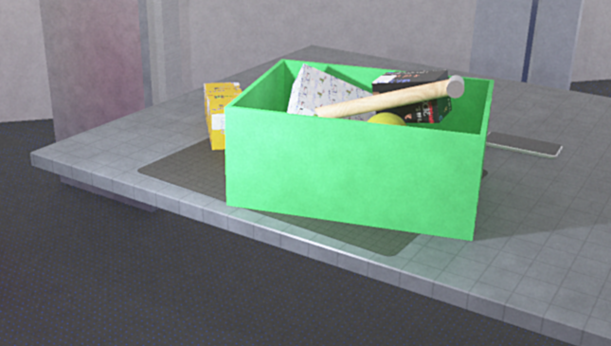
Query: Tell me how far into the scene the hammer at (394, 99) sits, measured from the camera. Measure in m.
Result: Approx. 1.18m
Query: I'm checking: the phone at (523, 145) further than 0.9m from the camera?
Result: Yep
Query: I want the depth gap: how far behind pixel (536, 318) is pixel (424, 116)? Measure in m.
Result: Approx. 0.26m
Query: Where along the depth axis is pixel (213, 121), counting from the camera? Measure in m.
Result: Approx. 1.42m
